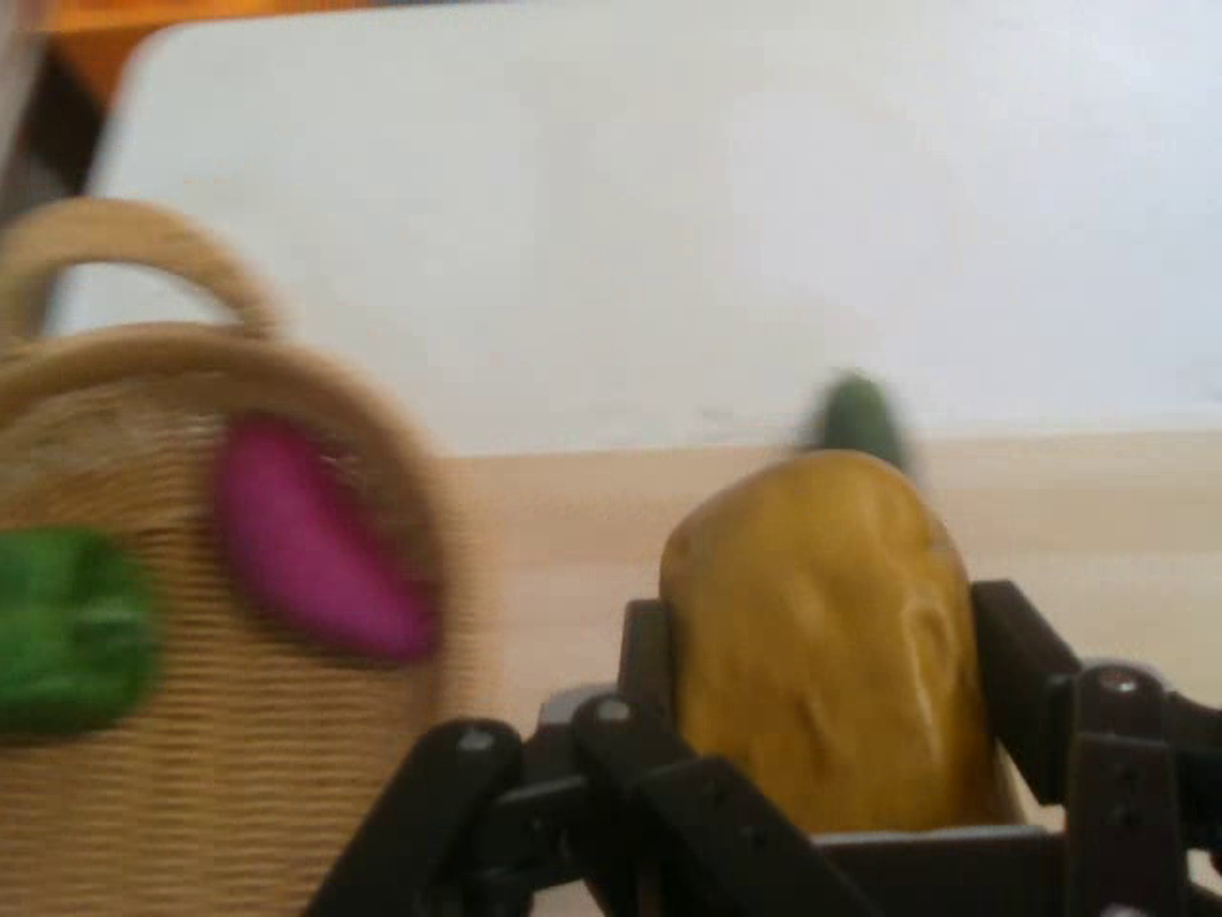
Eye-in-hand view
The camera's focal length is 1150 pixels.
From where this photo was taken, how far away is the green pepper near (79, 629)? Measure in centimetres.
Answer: 39.4 cm.
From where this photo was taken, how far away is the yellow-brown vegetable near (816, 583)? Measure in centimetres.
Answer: 16.2 cm.
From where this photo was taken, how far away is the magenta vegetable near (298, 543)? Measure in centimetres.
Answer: 41.7 cm.
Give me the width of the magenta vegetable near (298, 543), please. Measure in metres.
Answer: 0.048 m.
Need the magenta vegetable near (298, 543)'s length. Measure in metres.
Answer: 0.103 m.
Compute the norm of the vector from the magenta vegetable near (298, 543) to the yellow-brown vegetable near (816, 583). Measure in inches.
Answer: 11.5 in.
